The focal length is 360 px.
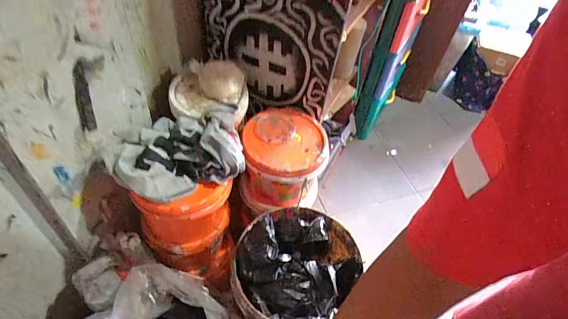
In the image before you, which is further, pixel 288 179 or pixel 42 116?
pixel 288 179

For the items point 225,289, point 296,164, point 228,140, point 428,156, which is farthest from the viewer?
point 428,156

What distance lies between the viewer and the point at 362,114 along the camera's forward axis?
5.130 feet

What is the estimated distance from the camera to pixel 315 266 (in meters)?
0.81

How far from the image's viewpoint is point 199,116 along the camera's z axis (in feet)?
2.72

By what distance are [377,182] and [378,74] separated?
0.48 metres

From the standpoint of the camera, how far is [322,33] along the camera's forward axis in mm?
779

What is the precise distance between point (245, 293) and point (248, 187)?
0.893ft

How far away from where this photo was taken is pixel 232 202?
102.1 cm

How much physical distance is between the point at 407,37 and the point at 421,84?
46.0 centimetres

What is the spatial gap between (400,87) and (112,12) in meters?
1.36

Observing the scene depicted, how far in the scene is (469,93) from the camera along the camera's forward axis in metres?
1.82

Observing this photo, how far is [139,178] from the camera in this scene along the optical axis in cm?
70.8

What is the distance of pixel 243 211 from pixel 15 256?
533mm

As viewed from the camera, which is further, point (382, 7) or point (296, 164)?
point (382, 7)

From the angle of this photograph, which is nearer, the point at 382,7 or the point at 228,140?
the point at 228,140

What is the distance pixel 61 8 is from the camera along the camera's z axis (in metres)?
0.57

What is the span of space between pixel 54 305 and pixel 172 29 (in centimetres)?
75.4

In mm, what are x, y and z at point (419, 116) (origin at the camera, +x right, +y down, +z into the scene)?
(664, -209, 1768)

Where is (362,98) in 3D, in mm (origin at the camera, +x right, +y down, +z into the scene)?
(322, -253, 1487)

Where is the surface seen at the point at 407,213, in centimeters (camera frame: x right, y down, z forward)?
(47.9, 21.0, 140.1)

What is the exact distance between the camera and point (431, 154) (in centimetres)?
167.8

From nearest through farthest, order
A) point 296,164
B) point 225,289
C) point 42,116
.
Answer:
point 42,116 → point 296,164 → point 225,289
